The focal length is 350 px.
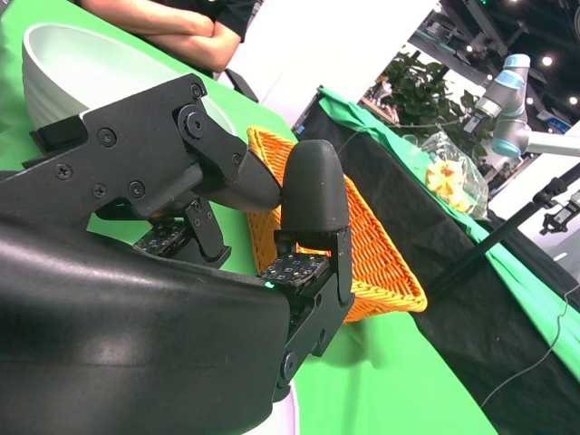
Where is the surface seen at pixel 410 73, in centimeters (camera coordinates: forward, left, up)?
(458.7, -153.3, 187.0)

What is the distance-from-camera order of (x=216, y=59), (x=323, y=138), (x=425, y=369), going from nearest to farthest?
(x=425, y=369) → (x=216, y=59) → (x=323, y=138)

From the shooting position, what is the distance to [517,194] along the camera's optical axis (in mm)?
1716

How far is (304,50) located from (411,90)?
97.30 inches

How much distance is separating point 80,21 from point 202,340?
784mm

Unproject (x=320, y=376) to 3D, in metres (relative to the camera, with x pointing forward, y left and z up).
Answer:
(0.330, -0.025, -0.150)

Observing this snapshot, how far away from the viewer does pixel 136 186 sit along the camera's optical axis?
0.276 feet

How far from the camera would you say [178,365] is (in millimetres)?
65

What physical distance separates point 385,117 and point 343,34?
953mm

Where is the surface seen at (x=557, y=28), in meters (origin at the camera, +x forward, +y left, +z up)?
(4.636, -3.501, 2.498)

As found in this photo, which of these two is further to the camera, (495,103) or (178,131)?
(495,103)

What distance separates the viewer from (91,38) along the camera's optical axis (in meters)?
0.358

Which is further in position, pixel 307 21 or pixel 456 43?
pixel 456 43

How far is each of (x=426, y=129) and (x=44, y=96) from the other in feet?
15.047

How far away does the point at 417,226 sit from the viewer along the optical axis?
924mm

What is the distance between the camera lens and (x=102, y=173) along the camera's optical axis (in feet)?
0.253

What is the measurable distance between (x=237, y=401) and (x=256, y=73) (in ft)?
8.364

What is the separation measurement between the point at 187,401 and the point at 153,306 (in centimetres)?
2.1

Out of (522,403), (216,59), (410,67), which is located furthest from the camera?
(410,67)

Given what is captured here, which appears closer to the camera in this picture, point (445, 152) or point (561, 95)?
point (445, 152)

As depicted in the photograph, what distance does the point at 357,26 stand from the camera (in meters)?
2.440

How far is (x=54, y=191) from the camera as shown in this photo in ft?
0.227

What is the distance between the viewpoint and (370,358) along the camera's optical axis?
1.292 feet
